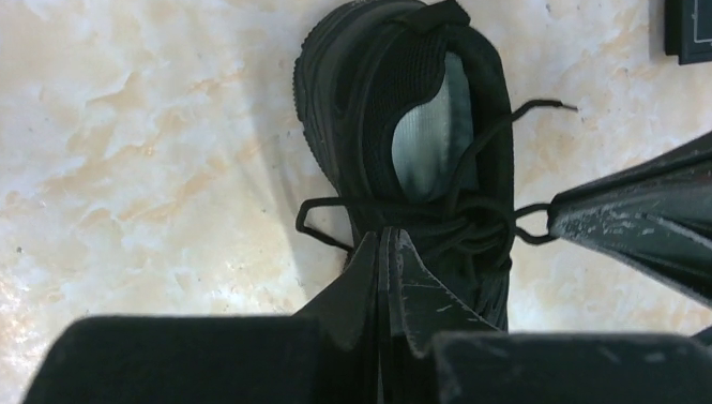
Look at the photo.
Order pixel x=544, y=391 and pixel x=483, y=197 by distance to the camera: which is closest? Return JSON.
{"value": "pixel x=544, y=391"}
Please report the distance between the lens and pixel x=436, y=310. Answer in millimeters. Return JSON.
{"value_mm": 84}
I need to know: is pixel x=470, y=292 nearer the camera than pixel x=575, y=271 is? Return JSON.
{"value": true}
